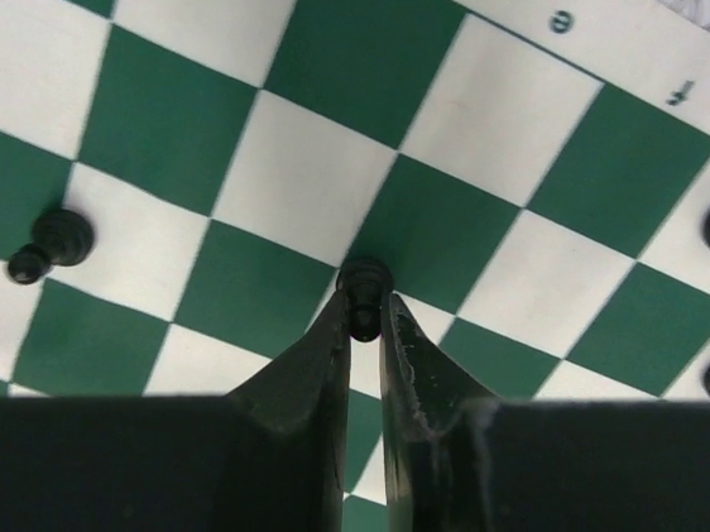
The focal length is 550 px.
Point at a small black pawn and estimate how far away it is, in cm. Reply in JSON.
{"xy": [62, 231], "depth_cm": 14.1}
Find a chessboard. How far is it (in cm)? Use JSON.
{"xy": [296, 96], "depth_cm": 13.3}
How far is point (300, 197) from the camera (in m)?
0.14
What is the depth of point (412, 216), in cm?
14.6
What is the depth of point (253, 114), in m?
0.13
